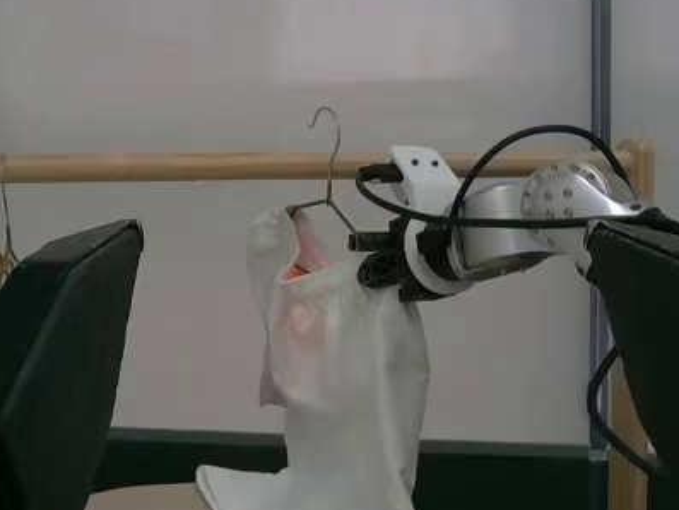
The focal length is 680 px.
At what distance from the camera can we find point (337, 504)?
611 mm

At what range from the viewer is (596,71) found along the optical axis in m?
1.140

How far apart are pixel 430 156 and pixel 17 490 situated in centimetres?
50.0

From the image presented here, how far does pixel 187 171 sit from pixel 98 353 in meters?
0.626

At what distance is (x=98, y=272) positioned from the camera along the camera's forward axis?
3.30 inches

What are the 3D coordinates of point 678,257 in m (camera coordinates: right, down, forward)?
(0.043, 0.000, 0.087)

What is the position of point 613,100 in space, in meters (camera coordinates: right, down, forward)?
(0.456, -0.260, 1.133)

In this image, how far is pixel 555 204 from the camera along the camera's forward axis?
440mm

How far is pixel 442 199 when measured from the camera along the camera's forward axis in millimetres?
511

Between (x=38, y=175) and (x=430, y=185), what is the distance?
395mm

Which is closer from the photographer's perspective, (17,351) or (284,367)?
(17,351)

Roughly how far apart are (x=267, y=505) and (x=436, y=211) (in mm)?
337

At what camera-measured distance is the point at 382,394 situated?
0.575 meters

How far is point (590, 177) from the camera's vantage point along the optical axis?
442 millimetres

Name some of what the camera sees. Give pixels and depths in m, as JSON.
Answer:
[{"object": "white shorts", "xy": [339, 387], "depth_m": 0.601}]

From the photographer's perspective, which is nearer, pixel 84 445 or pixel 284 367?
pixel 84 445

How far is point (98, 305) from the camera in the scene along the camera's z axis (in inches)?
3.29
